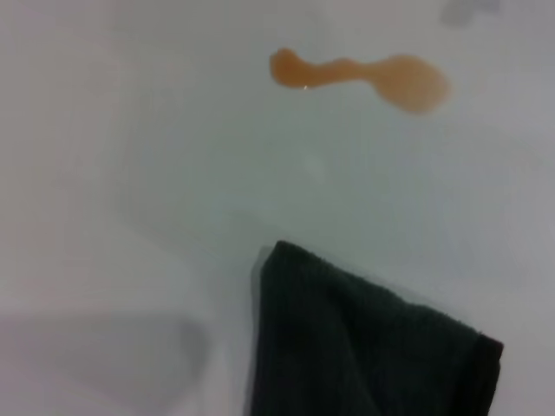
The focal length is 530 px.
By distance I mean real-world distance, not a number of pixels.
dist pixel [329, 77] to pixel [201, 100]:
6.4 centimetres
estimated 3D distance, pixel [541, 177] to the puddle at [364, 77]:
9.9 centimetres
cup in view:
no
